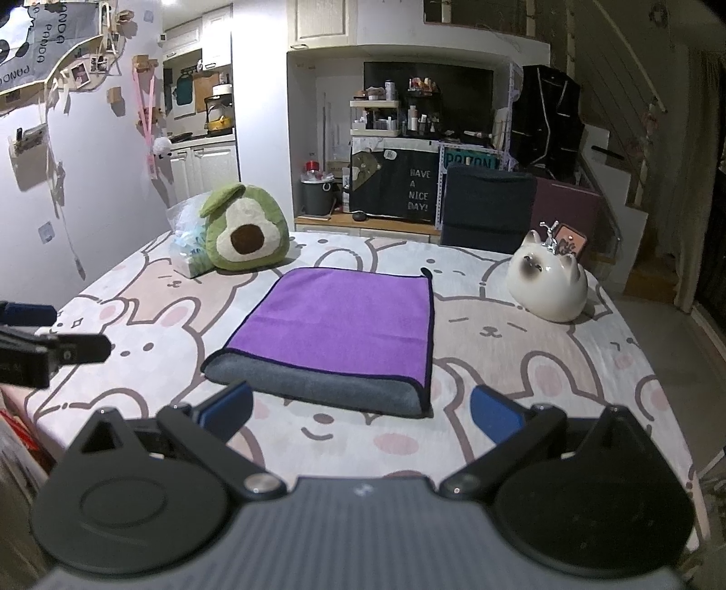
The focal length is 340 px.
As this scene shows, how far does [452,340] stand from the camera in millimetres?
485

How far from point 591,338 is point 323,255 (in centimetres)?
55.6

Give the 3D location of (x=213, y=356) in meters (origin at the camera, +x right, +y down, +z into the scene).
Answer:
(-0.199, 0.064, 0.416)

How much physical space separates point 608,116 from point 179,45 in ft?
10.302

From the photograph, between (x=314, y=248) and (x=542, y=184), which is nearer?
(x=314, y=248)

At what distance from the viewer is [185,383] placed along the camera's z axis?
1.319 feet

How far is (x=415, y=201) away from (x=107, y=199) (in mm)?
1827

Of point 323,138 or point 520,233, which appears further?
point 323,138

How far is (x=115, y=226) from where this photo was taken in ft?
3.088

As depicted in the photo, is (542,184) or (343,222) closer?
(542,184)

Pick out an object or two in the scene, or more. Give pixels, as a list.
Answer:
- floor (658, 327)

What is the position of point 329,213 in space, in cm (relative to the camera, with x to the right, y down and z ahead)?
(-24.4, -68.5, 238.7)

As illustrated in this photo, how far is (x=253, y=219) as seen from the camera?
2.072ft

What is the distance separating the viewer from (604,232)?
1.842 metres

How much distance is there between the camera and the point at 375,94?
1.891m

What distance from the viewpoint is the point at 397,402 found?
37.0 centimetres

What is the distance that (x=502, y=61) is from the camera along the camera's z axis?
5.119ft

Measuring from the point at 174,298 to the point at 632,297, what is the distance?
2837 mm
